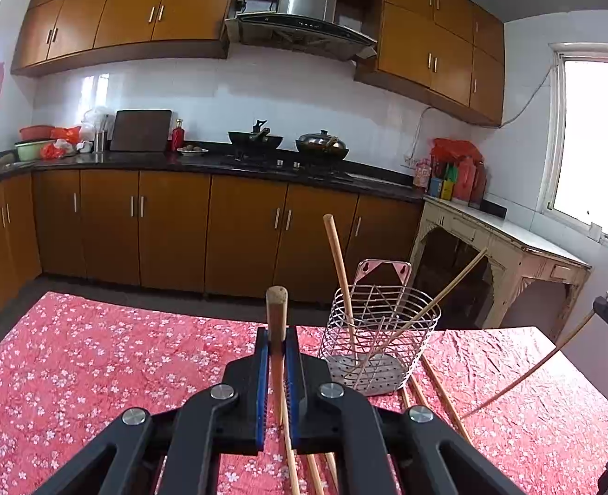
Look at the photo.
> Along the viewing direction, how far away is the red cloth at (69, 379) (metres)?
roughly 0.24 meters
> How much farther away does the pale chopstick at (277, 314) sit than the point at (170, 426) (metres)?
roughly 0.04 meters
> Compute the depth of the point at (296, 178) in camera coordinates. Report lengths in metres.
roughly 1.38 meters
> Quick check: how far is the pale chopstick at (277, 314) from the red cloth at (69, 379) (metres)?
roughly 0.33 meters
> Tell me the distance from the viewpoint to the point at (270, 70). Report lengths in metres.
roughly 1.64 meters
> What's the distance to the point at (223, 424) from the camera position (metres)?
roughly 0.06 meters
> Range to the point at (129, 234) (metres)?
roughly 1.31 meters
